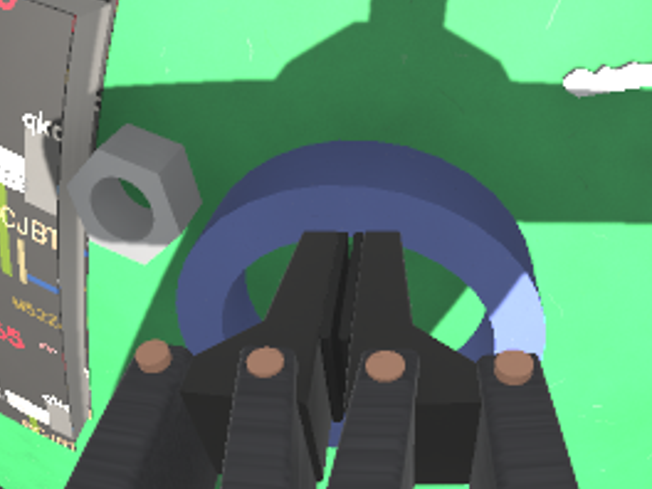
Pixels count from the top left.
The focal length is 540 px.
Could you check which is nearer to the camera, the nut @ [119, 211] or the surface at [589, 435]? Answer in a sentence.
From the camera's viewpoint, the closer of the nut @ [119, 211] and the surface at [589, 435] is the nut @ [119, 211].
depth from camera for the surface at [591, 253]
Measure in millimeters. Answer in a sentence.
The distance between the lens and the surface at [591, 253] is 145 mm.
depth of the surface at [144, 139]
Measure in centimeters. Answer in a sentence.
From the viewpoint of this photo, the surface at [144, 139] is 14.3 cm away.
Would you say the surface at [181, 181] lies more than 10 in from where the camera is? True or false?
False.
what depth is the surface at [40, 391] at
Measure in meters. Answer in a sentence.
The surface at [40, 391] appears at a camera distance of 0.202 m.
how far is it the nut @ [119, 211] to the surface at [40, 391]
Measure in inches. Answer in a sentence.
The segment joining the nut @ [119, 211] and the surface at [40, 391] has a length of 4.1 in.
